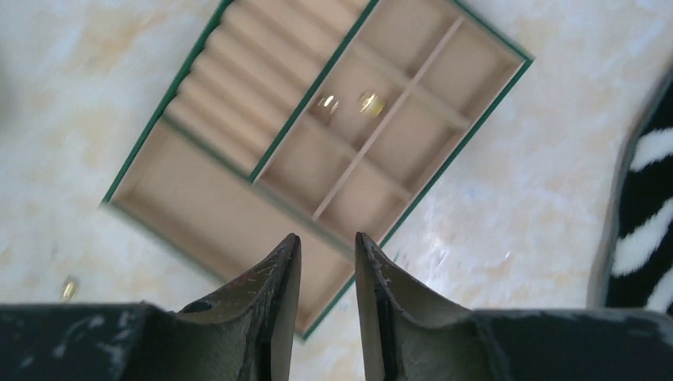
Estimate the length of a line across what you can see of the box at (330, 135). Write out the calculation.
Actual size ≈ 15.3 cm
Edges: (196, 44), (421, 197)
Size in the image = √((421 - 196)² + (197 - 44)²) = 272 px
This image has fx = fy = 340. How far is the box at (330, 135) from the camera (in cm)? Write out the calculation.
Distance from the camera = focal length × actual size / size in the image = 340 × 15.3 / 272 = 19.1 cm
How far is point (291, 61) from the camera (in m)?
0.191
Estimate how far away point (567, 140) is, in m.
0.211
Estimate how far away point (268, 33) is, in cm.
18.9
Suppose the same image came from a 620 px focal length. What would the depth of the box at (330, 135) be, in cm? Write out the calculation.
Distance from the camera = focal length × actual size / size in the image = 620 × 15.3 / 272 = 34.9 cm
